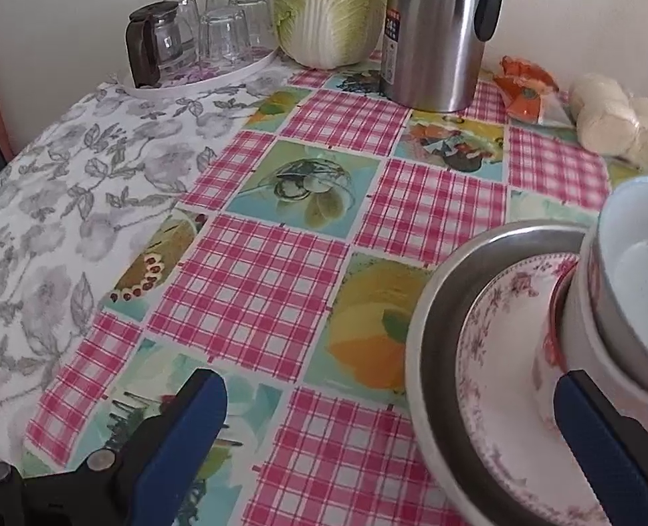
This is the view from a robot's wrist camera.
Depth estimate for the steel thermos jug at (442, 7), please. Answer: 0.369m.
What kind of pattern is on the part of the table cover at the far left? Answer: It has grey flowers and leaves on a white background.
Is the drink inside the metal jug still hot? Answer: I can't tell from the photo.
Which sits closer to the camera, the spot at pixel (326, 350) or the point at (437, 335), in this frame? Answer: The point at (437, 335).
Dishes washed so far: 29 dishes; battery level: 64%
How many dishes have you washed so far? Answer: 29 dishes.
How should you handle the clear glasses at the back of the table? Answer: Gently, one at a time, without squeezing hard.
